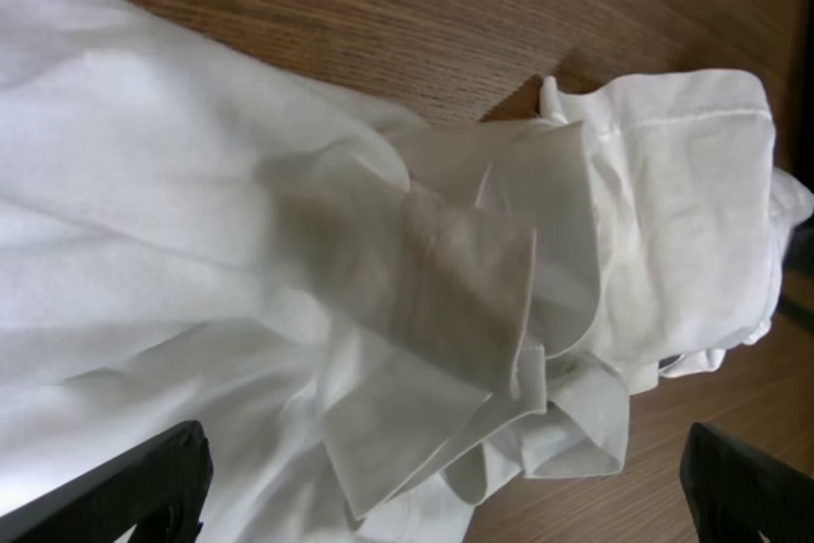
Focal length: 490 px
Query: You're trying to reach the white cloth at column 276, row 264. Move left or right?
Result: left
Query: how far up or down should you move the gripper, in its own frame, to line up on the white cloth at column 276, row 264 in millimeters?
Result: up by 11
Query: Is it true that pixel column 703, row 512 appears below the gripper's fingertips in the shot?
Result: yes
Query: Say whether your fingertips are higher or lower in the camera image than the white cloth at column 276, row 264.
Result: lower
